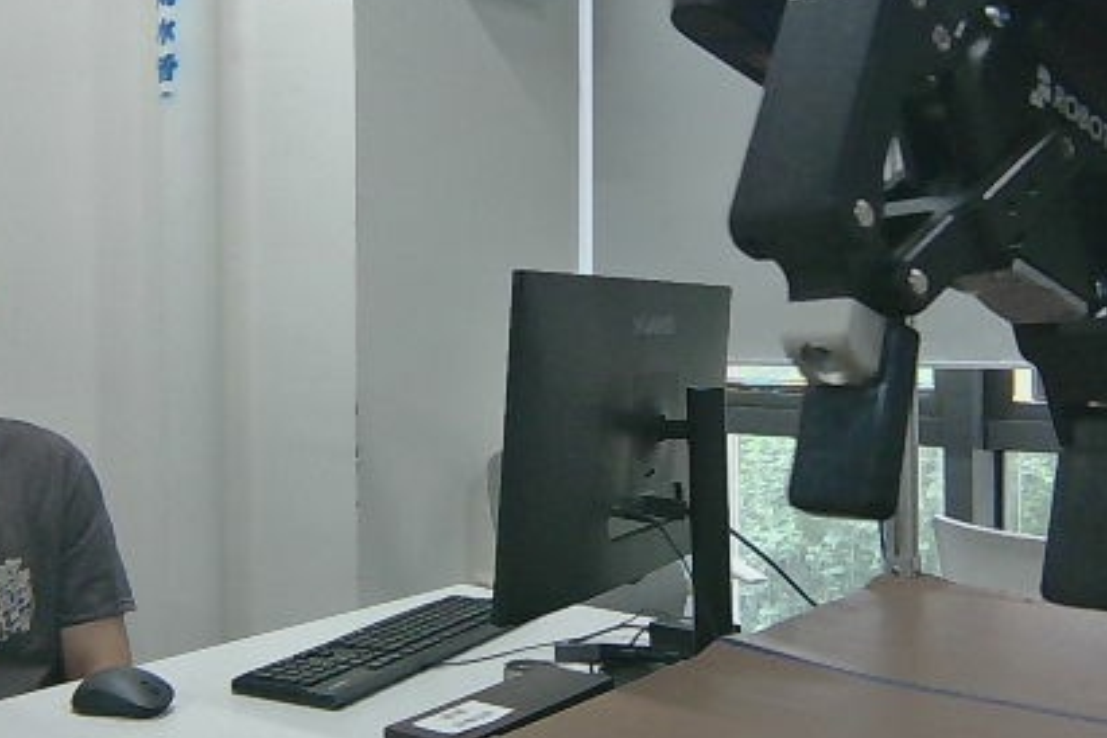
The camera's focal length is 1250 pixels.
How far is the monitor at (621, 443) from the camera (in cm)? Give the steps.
Physical size ≈ 31.8 cm
Opposite edges: (613, 588), (632, 279)
Apparent size = √((632 − 613)² + (588 − 279)²) = 310 px
Depth = focal length × physical size ÷ apparent size = 1250 × 31.8 ÷ 310 = 128.2 cm
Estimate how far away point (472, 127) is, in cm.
273.8
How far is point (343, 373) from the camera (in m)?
2.494
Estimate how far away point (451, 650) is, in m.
1.487
